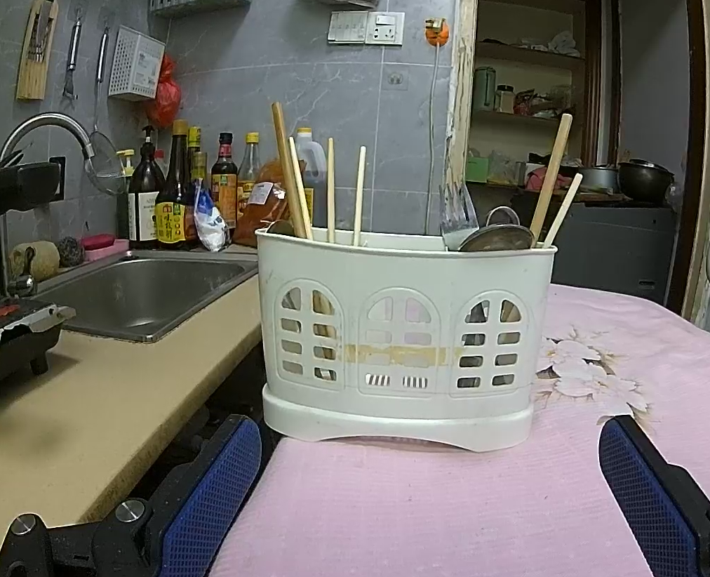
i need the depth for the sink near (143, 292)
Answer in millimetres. The z-distance from the camera to the sink near (143, 292) is 784mm.
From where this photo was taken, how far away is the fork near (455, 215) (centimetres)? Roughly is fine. Relative to the camera, the fork near (455, 215) sits at a depth of 29cm.
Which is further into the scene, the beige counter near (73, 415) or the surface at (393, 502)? Between the beige counter near (73, 415) and the surface at (393, 502), the object deeper in the scene is the beige counter near (73, 415).
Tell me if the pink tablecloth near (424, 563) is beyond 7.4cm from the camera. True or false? true
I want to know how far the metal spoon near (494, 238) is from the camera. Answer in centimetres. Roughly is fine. The z-distance from the camera to the metal spoon near (494, 238) is 22cm.
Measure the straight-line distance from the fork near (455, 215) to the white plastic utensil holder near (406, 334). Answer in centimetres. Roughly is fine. The distance from the fork near (455, 215) to the white plastic utensil holder near (406, 334) is 10cm.
